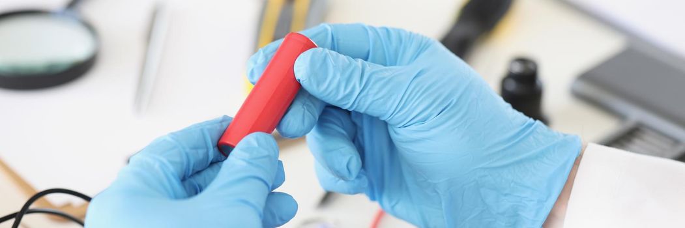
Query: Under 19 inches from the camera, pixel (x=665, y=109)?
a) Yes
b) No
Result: b
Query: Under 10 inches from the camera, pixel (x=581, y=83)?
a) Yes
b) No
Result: b
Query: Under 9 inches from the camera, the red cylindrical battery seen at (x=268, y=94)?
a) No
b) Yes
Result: a
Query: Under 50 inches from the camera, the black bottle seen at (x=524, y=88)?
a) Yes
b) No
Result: a
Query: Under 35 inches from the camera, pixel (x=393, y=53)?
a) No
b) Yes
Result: b
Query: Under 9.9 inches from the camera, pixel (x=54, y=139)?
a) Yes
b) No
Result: b
